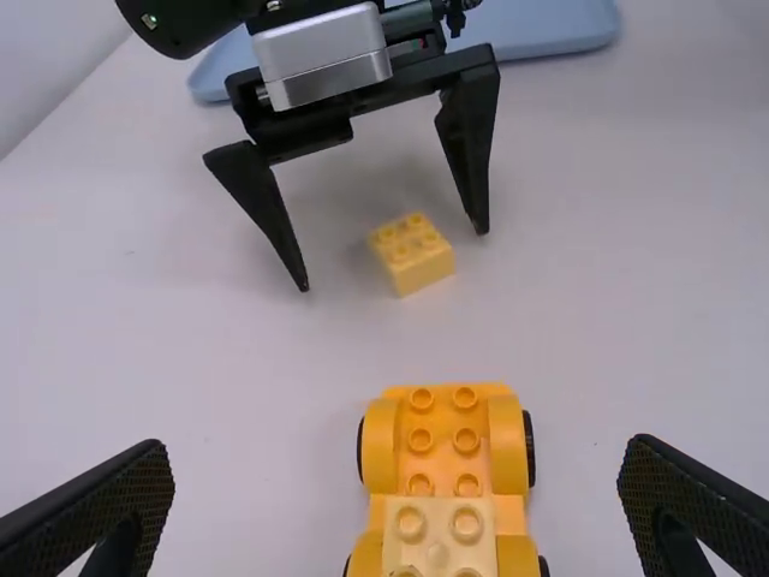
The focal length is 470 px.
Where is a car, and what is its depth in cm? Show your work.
Pixel: (447, 442)
Endpoints: (361, 480), (534, 480)
Span in the image = 534 - 361 = 173 px
Actual span: about 5.8 cm
Depth = focal length * actual span / span in the image = 470 * 5.8 / 173 = 15.8 cm
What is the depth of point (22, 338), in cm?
27.1
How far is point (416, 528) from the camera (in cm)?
13.2
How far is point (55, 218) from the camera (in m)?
0.351
